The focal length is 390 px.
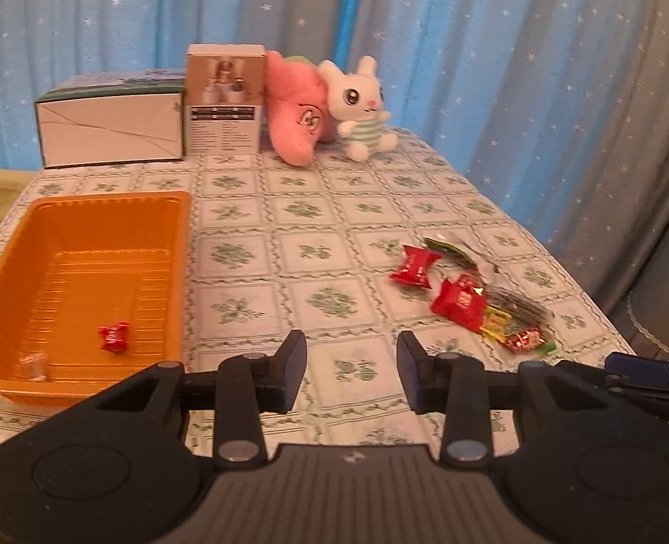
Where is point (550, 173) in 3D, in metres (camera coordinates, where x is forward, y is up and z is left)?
(1.061, 0.302, -0.677)

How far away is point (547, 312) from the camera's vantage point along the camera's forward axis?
16.30 inches

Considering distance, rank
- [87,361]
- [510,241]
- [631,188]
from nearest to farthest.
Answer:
[87,361] → [510,241] → [631,188]

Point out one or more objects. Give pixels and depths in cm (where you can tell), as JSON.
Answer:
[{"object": "orange tray", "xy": [102, 284], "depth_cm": 38.7}, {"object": "white bunny plush", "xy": [363, 110], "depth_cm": 64.7}, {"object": "pink plush", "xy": [298, 120], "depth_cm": 64.8}, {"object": "brown carton", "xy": [225, 107], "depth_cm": 60.3}, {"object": "small red candy", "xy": [114, 336], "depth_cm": 31.9}, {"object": "clear-wrapped candy", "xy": [32, 366]}]

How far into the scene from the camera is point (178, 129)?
585 mm

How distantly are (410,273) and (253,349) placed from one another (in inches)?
7.99

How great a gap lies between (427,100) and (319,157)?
16.42 inches

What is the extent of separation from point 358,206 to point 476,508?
0.548m

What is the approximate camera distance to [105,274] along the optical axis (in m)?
0.398

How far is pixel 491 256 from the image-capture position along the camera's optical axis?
1.748ft

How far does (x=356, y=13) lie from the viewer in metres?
0.715

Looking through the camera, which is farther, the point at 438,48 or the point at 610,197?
the point at 610,197

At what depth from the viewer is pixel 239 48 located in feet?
1.904

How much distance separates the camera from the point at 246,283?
0.430 meters

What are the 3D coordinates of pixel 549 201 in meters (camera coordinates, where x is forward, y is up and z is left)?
(1.134, 0.225, -0.712)

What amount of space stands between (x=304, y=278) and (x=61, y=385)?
0.954 ft

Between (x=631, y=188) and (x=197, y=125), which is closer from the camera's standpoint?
(x=197, y=125)

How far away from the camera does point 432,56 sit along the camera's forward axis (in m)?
0.833
